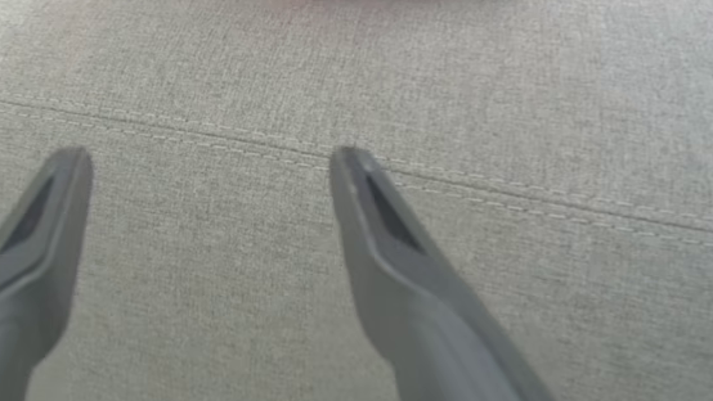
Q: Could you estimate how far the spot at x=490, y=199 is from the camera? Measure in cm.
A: roughly 23.6 cm
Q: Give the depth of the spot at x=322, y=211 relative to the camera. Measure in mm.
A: roughly 239 mm
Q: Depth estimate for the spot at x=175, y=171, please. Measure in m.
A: roughly 0.244 m
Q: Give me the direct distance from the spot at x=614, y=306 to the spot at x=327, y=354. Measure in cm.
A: roughly 10.3 cm
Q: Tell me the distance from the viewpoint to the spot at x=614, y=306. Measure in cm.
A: roughly 23.5 cm
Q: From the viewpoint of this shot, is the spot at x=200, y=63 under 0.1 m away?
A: no
